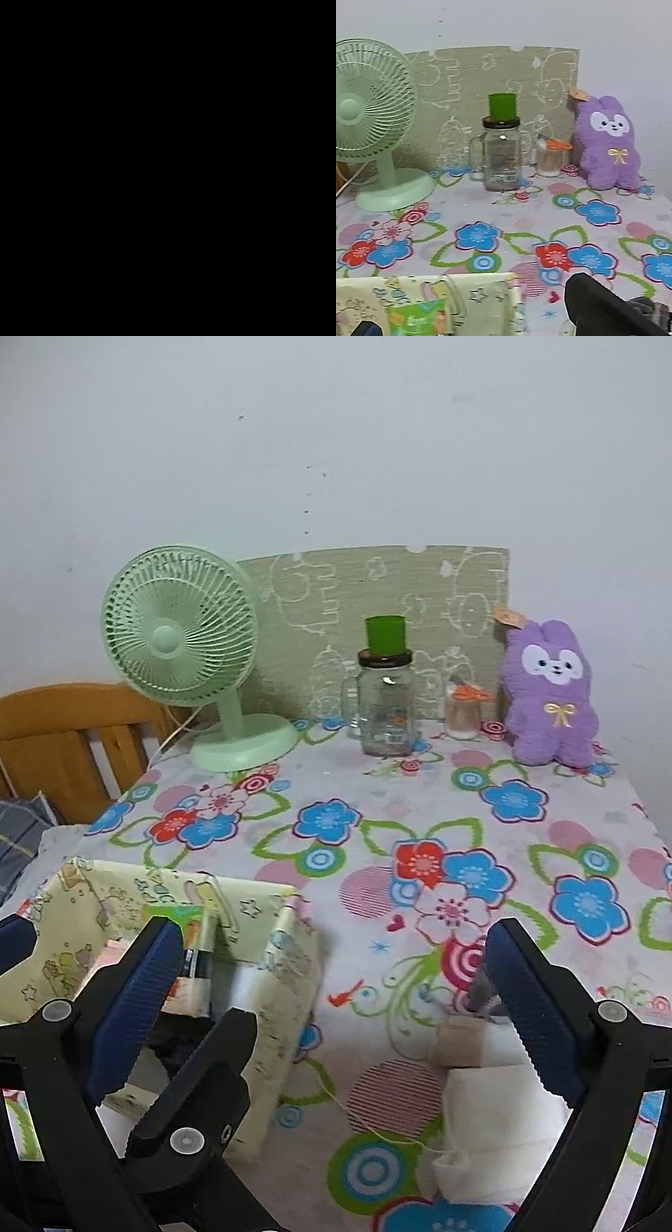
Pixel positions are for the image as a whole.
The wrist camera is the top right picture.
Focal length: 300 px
I need to know which of the grey sock @ x=651, y=307 and the floral tablecloth @ x=497, y=250 is farther from the camera.
the floral tablecloth
From the camera, how far is the surface at x=426, y=28? Measure in cm. No need to be exact.
~60 centimeters
The purple plush rabbit @ x=610, y=148 vs the green desk fan @ x=360, y=114, which is nearer the lens?
the green desk fan
Based on this photo, what's the distance between the surface at x=446, y=196 and the surface at x=644, y=258? Measure in cm. No need to be exact.
~38 centimeters
I'm checking: the surface at x=586, y=322 further than 5 centimeters from the camera? Reply YES or NO.
YES
